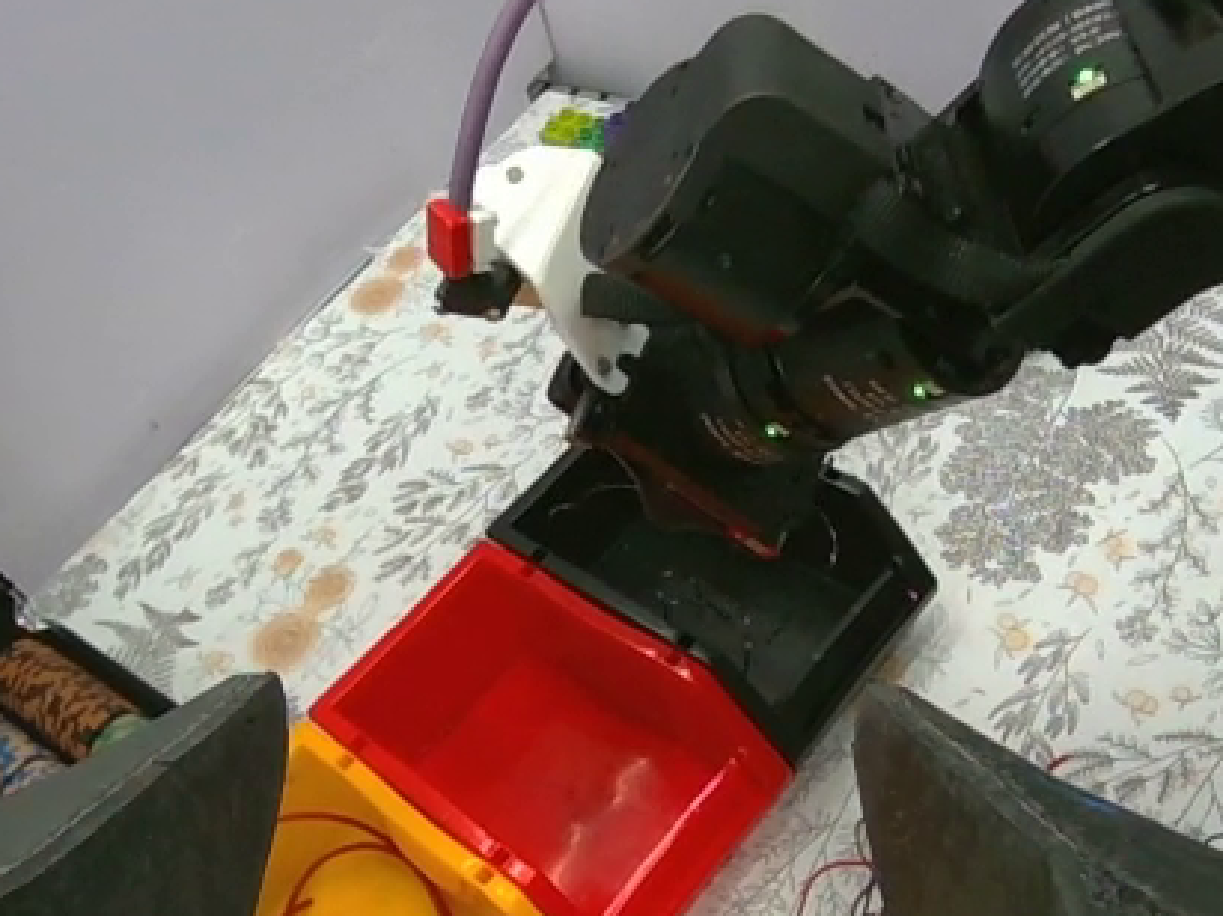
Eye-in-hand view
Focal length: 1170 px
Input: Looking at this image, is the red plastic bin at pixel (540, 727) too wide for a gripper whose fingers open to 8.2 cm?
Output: yep
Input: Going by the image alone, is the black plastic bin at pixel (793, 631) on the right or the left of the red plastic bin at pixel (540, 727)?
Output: right
